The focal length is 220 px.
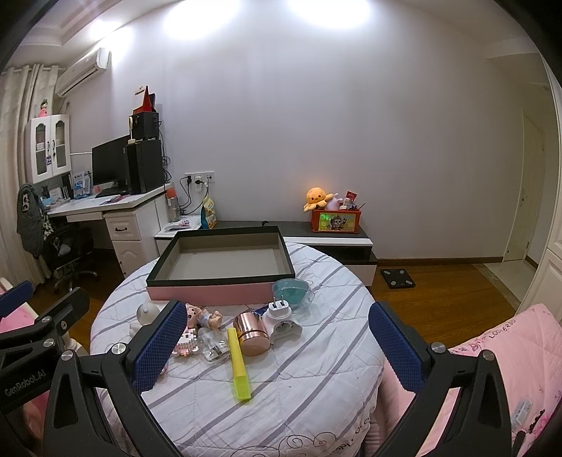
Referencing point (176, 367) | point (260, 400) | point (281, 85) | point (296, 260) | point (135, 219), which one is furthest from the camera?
point (281, 85)

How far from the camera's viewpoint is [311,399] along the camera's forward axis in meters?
0.213

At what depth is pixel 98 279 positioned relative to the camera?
1501 mm

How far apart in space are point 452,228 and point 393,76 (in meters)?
1.480

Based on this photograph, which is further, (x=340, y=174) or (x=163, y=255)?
(x=340, y=174)

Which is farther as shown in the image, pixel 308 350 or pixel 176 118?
pixel 176 118

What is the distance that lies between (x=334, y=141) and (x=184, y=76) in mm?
1271

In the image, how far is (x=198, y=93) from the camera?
1267 millimetres

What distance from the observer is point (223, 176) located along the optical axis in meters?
1.539

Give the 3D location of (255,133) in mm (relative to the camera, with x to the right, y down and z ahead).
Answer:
(-147, -766, 1398)

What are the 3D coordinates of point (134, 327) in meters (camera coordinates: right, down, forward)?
(-0.218, 0.133, 0.261)

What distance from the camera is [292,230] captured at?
1488 mm

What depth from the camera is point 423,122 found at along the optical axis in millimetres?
1244

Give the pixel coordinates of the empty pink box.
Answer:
(224, 278)

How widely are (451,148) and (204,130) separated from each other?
2060 mm

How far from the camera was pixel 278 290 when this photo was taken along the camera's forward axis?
0.349 metres

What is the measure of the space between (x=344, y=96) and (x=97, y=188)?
7.633 ft

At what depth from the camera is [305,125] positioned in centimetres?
135.9
